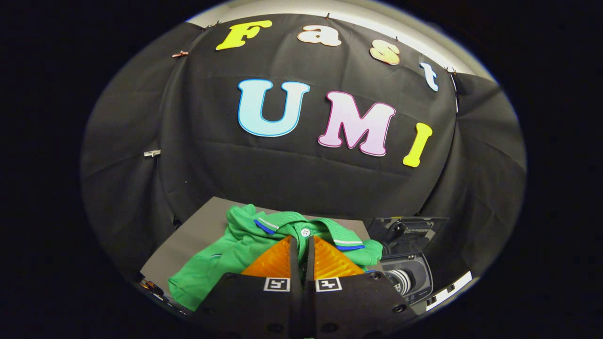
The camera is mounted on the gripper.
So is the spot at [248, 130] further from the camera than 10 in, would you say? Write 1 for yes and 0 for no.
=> 1
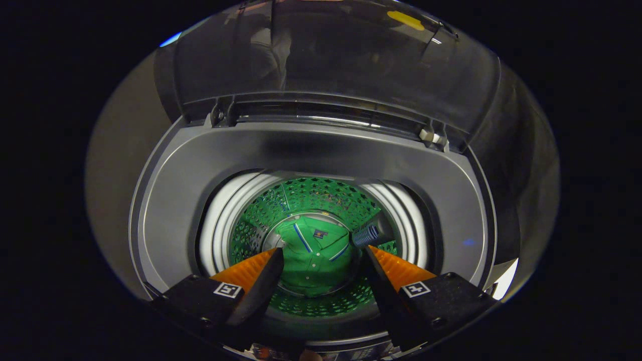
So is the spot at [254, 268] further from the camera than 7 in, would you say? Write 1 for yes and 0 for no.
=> 0
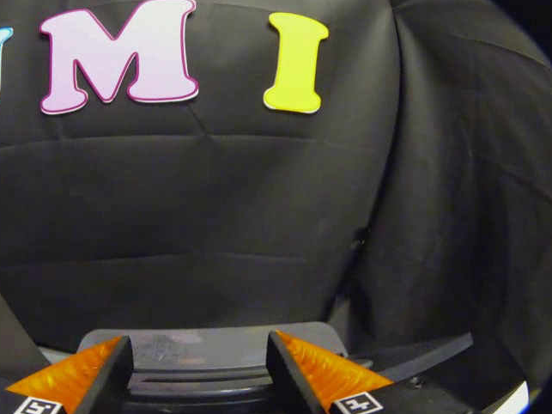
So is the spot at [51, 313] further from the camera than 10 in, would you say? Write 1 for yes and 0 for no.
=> 1
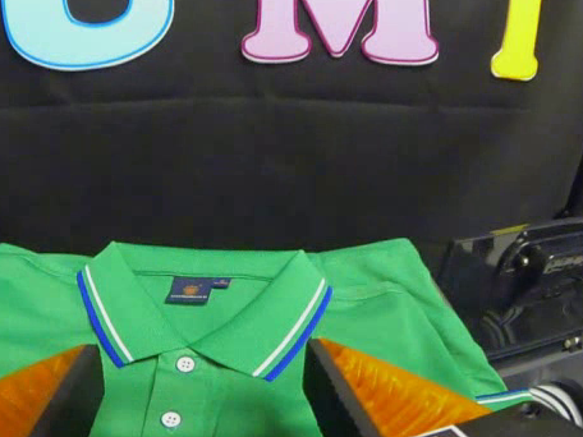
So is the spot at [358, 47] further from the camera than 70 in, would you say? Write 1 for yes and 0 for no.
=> 0
